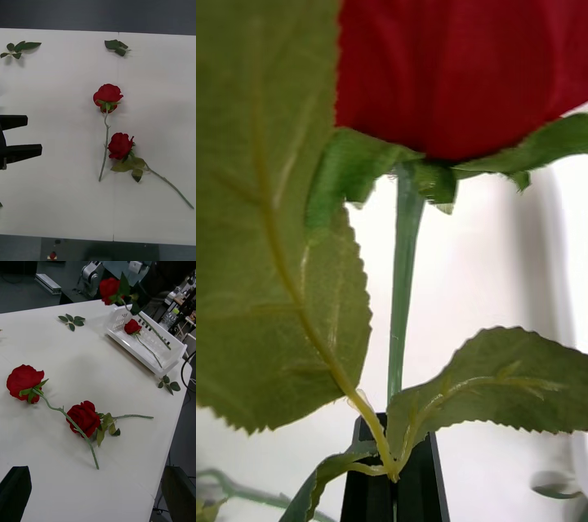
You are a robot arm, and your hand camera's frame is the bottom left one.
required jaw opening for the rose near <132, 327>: 2.9 in.
